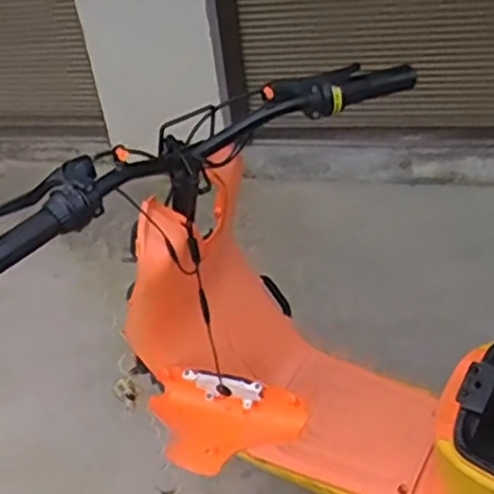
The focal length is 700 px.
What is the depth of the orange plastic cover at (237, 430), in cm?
121.7
